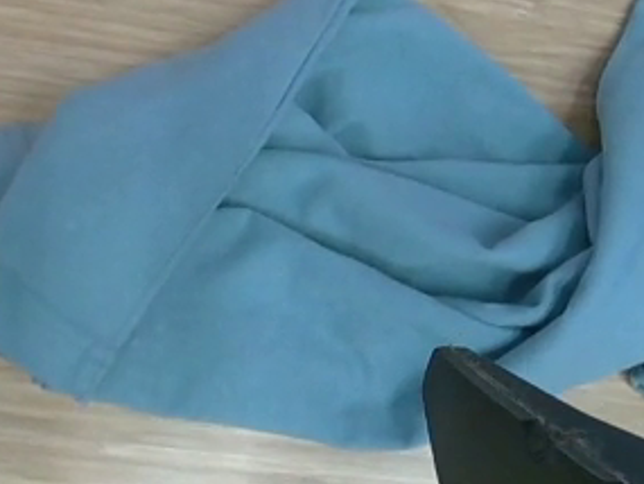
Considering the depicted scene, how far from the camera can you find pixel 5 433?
318 mm

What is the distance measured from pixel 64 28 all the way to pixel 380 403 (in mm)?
186

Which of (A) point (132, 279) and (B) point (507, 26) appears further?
(B) point (507, 26)

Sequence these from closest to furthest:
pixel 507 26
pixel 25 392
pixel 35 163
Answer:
pixel 35 163, pixel 25 392, pixel 507 26

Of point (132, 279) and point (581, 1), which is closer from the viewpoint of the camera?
point (132, 279)

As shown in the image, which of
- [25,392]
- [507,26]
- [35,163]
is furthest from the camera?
[507,26]

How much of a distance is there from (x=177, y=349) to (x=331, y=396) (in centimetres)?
6.0

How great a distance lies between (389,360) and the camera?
33.5cm

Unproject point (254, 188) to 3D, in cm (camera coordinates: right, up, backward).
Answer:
(-2.6, 2.0, -33.2)

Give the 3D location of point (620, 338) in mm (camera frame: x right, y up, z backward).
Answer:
(105, -34, -331)

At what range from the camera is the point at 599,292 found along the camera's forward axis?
318 millimetres

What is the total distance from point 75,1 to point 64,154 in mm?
75

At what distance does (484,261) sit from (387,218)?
0.037 meters

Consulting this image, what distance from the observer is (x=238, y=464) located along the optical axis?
33.9 cm

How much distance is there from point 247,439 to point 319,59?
149 millimetres

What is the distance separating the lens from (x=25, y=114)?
325 millimetres

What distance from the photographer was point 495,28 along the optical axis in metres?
0.374

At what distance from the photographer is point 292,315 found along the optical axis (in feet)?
1.099

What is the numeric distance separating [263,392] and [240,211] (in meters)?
0.068

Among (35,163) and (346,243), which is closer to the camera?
(35,163)

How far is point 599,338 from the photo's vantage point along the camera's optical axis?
1.068 feet

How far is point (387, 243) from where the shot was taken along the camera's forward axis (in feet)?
1.075

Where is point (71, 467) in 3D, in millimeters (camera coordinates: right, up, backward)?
(-94, -85, -323)
